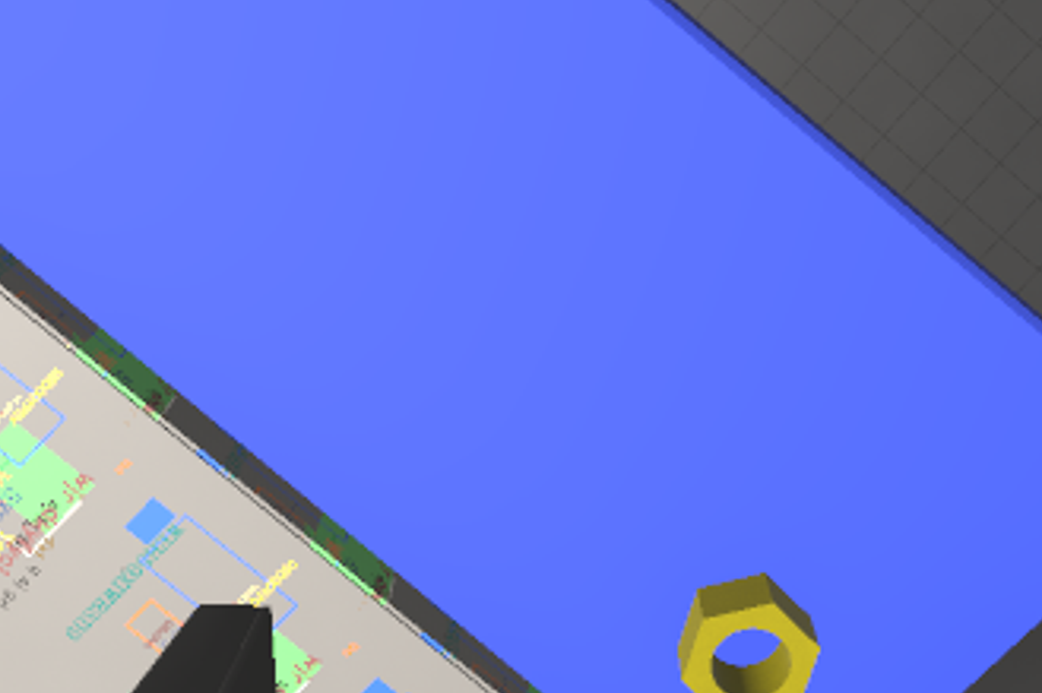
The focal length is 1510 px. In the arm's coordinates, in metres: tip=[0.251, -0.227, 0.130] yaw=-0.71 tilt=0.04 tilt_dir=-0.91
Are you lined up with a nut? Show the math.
Nut: pixel (758, 678)
Where the gripper would land: (627, 268)
Error right in the image ≈ 0.027 m
Error up in the image ≈ -0.090 m
Image right, in the arm's axes = (cos(yaw), sin(yaw)) = (cos(-0.71), sin(-0.71)) = (0.758, -0.652)
Image up, in the arm's axes = (-sin(yaw), cos(yaw)) = (0.652, 0.758)
Move = error right · image right + error up · image up = 0.027 · (0.758, -0.652) + (-0.090) · (0.652, 0.758) = (-0.038, -0.086) m
Goal = tip + move = (0.251, -0.227) + (-0.038, -0.086) = (0.213, -0.313) m
Length of the move = √((-0.038)² + (-0.086)²) = 0.094 m
Lined up (within 0.02 m)? 0.094 ≥ 0.02, so no
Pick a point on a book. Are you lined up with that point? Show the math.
Book: pixel (11, 571)
Where the gripper would land: (627, 268)
Error right in the image ≈ -0.123 m
Error up in the image ≈ -0.057 m
Image right, in the arm's axes = (cos(yaw), sin(yaw)) = (cos(-0.71), sin(-0.71)) = (0.758, -0.652)
Image up, in the arm's axes = (-sin(yaw), cos(yaw)) = (0.652, 0.758)
Move = error right · image right + error up · image up = -0.123 · (0.758, -0.652) + (-0.057) · (0.652, 0.758) = (-0.130, 0.037) m
Goal = tip + move = (0.251, -0.227) + (-0.130, 0.037) = (0.121, -0.190) m
Length of the move = √((-0.130)² + 0.037²) = 0.135 m
Lined up (within 0.02 m)? 0.135 ≥ 0.02, so no
